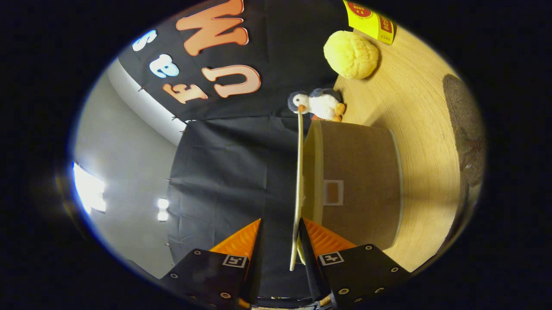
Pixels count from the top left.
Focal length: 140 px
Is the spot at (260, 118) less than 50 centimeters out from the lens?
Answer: No
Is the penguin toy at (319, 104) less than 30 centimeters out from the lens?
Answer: No
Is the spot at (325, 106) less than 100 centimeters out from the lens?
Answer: Yes
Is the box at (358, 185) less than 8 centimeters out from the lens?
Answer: No
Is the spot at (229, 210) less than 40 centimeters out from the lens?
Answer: No
